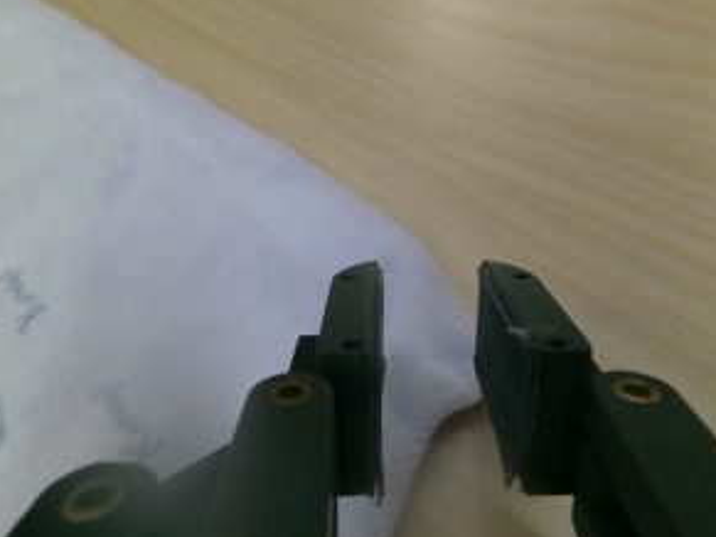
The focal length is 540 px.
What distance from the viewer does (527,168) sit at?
0.496ft

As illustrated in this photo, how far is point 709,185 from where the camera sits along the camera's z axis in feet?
0.450

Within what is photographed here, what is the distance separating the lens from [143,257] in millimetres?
166

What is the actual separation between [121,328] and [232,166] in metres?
0.061

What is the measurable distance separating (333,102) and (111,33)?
4.31 inches

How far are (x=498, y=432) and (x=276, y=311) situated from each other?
73mm

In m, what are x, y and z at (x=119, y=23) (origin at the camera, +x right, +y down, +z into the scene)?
(-0.098, -0.101, 0.226)

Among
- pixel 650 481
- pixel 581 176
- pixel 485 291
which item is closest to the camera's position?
pixel 650 481

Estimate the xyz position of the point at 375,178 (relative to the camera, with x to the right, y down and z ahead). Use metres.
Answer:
(0.005, -0.027, 0.161)

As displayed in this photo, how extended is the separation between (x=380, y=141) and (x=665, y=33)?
0.099 m

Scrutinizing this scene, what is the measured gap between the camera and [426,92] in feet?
0.570

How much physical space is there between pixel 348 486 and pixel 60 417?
9.5 centimetres

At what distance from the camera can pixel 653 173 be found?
5.61 inches

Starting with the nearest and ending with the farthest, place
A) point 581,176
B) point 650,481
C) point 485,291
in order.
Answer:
point 650,481, point 485,291, point 581,176

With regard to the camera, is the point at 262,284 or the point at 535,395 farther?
the point at 262,284

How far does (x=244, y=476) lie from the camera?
0.188 feet

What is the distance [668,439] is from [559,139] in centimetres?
11.4

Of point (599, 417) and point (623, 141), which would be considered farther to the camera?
point (623, 141)

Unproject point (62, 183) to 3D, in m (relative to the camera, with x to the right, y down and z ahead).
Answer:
(-0.100, -0.029, 0.186)

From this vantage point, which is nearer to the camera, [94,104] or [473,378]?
[473,378]

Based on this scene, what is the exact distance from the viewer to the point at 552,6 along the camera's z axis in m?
0.184

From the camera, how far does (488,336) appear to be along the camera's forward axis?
9.2cm

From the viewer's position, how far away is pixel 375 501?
96mm
